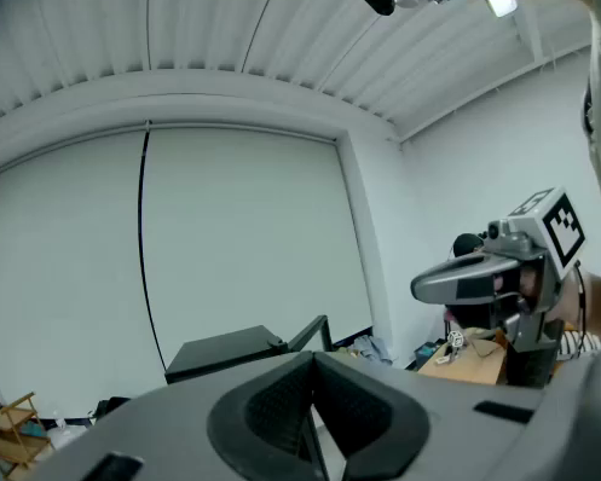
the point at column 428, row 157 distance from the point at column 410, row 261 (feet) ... 4.7
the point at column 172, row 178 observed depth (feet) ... 3.8
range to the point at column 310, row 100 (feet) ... 5.1
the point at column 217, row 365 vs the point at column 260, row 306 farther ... point at column 260, row 306
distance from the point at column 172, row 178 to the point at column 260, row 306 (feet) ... 3.7
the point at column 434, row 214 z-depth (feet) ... 6.5
